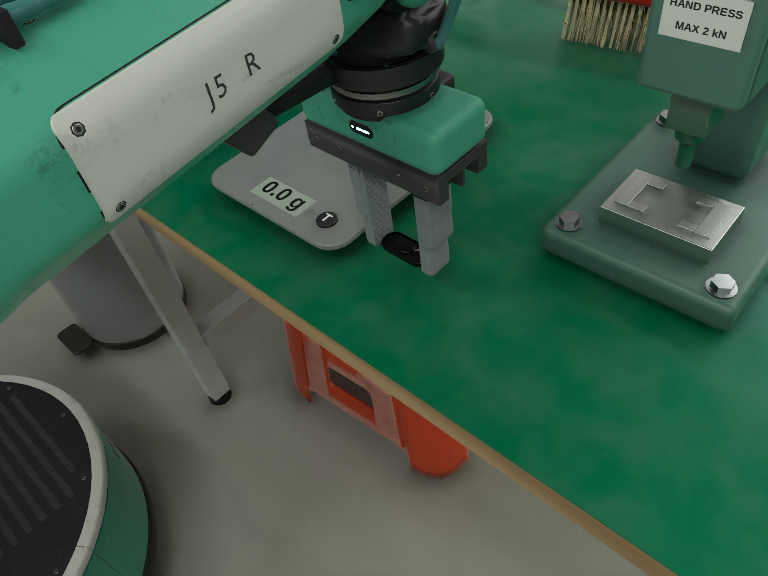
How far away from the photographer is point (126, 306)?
4.528 feet

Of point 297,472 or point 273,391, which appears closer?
point 297,472

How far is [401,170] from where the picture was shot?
0.370 meters

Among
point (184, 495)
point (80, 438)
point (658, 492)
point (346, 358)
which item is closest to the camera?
point (658, 492)

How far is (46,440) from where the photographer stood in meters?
0.997

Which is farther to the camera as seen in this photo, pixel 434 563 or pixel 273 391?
pixel 273 391

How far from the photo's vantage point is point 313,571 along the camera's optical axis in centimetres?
107.6

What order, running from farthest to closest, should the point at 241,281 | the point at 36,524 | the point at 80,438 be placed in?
the point at 80,438 → the point at 36,524 → the point at 241,281

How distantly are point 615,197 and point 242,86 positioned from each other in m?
0.317

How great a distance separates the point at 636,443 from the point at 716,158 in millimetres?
231

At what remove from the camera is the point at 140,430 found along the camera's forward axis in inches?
51.69

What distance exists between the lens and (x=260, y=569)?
42.90 inches

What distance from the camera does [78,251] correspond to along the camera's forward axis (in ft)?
0.690

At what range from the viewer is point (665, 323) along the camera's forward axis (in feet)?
1.397

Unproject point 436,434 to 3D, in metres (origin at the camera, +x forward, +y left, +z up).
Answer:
(1.072, -0.088, -0.246)

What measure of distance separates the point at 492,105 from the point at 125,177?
487 millimetres

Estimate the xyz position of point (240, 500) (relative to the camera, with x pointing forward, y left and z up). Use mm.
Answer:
(1180, 265, -392)

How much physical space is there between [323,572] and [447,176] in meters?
0.906

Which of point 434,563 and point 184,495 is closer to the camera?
point 434,563

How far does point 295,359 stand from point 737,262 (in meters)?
0.915

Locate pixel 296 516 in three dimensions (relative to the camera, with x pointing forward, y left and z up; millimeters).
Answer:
(1145, 157, -409)

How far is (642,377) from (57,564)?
82.0cm

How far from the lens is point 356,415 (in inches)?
46.75
